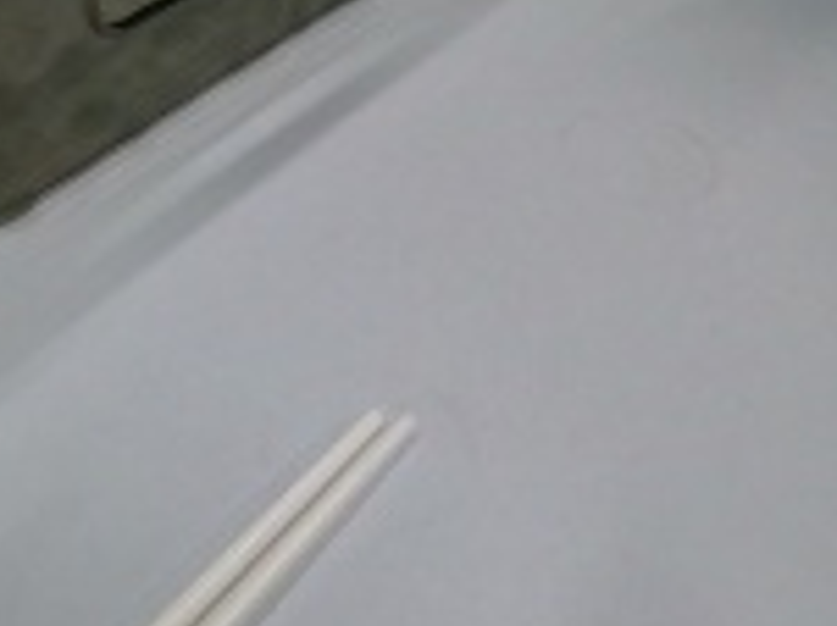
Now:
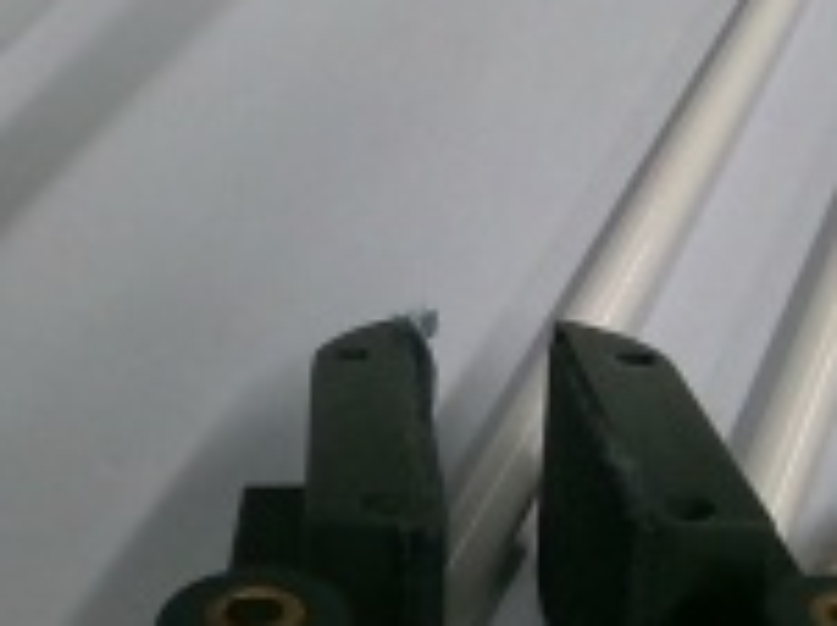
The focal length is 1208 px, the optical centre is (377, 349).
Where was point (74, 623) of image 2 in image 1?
out of view
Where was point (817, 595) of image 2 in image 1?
on the gripper
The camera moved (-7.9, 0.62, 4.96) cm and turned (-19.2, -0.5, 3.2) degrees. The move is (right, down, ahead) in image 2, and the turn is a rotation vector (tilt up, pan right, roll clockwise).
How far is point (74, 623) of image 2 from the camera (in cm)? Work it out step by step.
In image 1: out of view, so can't triangulate
Depth by eye ≈ 10.9 cm
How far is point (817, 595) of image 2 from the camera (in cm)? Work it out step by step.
In image 1: it moves with the camera, so can't triangulate
Depth by eye ≈ 6.7 cm
